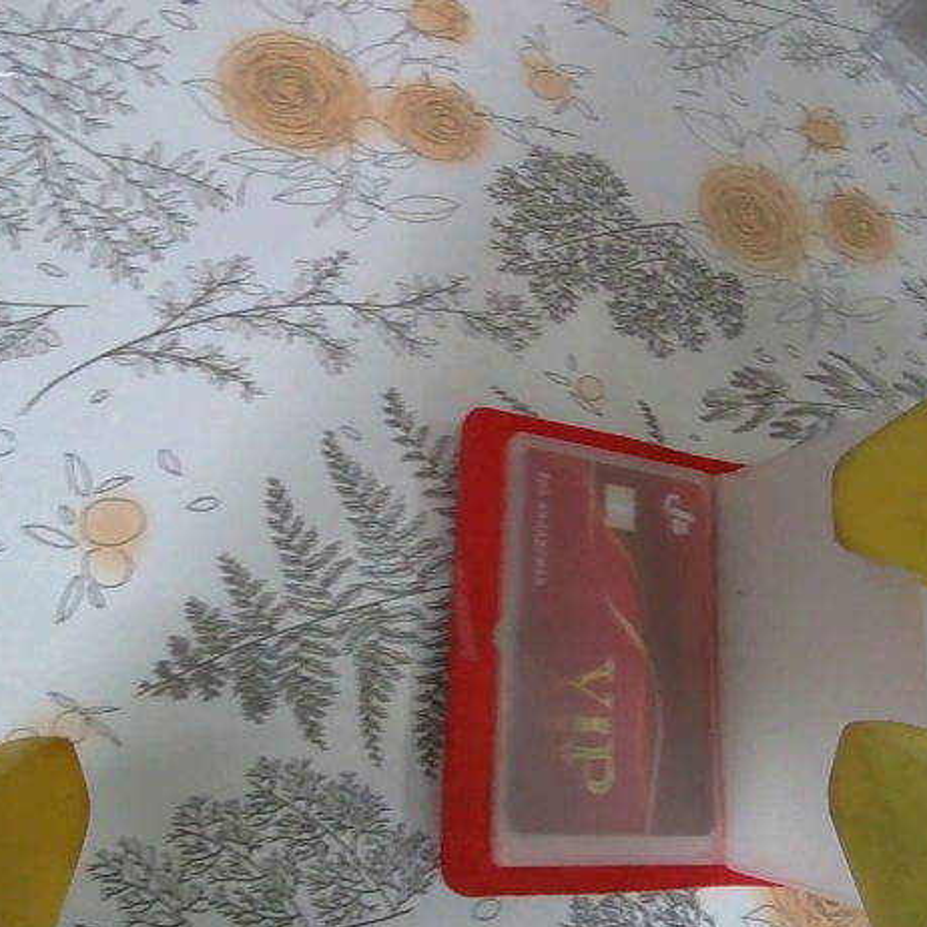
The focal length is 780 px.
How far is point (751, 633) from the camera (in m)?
0.186
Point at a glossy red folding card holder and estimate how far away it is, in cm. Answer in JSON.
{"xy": [673, 641], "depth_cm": 18.9}
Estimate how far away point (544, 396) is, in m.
0.210
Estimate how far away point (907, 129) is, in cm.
28.4
